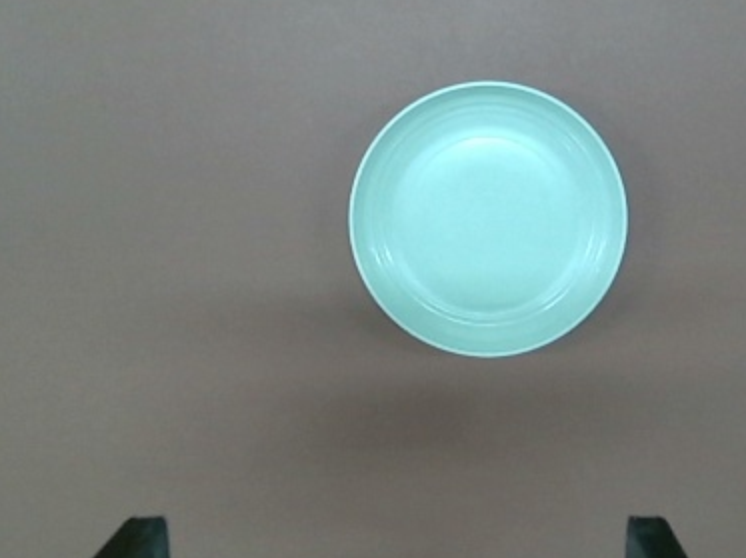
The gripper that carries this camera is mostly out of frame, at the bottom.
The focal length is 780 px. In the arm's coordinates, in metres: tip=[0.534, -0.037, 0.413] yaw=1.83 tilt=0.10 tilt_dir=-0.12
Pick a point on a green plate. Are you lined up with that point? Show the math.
Green plate: at (489, 213)
Spot straight below the gripper: (454, 225)
Offset right in the picture ≈ 0.026 m
Offset up in the picture ≈ 0.009 m
Picture right, in the arm's axes = (cos(yaw), sin(yaw)) = (cos(1.83), sin(1.83)) = (-0.256, 0.967)
Picture up, in the arm's axes = (-sin(yaw), cos(yaw)) = (-0.967, -0.256)
Move = offset right · picture right + offset up · picture up = 0.026 · (-0.256, 0.967) + 0.009 · (-0.967, -0.256) = (-0.015, 0.023) m
Target = tip + move = (0.534, -0.037) + (-0.015, 0.023) = (0.519, -0.014) m
Length of the move = √((-0.015)² + 0.023²) = 0.027 m
Lined up (within 0.02 m)? 0.027 ≥ 0.02, so no
